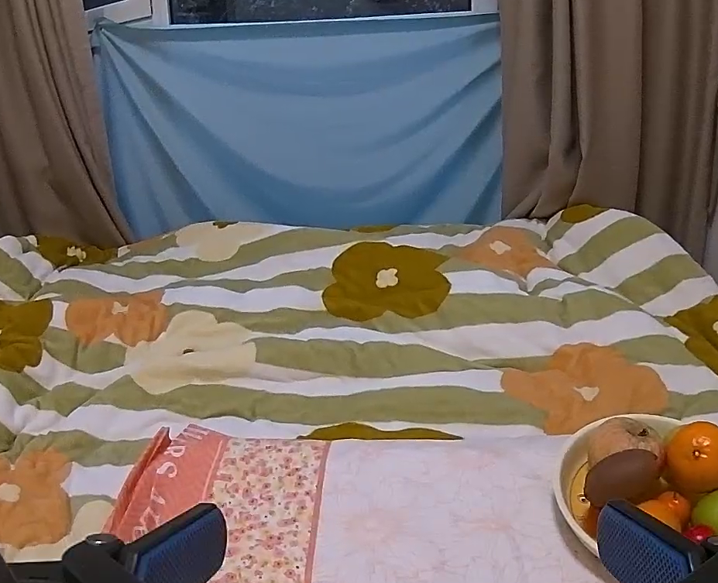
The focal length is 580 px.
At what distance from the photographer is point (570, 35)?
1219mm

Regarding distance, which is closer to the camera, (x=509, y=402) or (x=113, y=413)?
(x=509, y=402)

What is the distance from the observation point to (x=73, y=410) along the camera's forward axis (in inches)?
37.59

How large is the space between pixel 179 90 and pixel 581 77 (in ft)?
3.55

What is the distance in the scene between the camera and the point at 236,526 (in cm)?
47.7

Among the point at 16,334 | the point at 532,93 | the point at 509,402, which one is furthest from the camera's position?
the point at 532,93

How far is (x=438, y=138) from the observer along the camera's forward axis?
5.338 feet

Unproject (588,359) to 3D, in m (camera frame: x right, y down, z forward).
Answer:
(0.396, 0.112, 0.942)

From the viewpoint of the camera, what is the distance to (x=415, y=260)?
119.1cm

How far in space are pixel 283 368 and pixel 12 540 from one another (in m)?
0.54

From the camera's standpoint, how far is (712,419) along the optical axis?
2.551 feet

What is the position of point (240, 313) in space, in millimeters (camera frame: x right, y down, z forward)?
(-238, 42, 1146)

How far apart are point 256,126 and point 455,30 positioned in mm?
617

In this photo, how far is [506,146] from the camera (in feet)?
4.84

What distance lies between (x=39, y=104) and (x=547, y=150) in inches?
53.68

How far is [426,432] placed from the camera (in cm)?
83.2

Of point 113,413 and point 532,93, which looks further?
point 532,93

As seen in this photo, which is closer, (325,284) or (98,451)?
(98,451)

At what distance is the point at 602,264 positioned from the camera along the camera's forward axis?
124.3 centimetres

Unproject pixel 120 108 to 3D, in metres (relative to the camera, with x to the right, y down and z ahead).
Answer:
(-0.714, -0.565, 1.571)

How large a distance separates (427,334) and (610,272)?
0.50 meters

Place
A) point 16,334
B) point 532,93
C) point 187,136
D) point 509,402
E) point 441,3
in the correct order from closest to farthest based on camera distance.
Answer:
point 509,402, point 16,334, point 532,93, point 441,3, point 187,136

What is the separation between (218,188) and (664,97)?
50.90 inches
